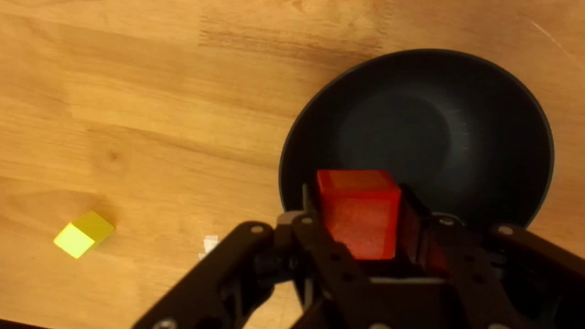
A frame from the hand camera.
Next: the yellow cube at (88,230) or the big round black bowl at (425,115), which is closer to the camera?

The big round black bowl is closest.

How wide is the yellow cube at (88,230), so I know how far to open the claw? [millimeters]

Close to 30 mm.

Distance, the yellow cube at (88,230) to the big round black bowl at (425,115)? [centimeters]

Somewhere around 32.2 cm.

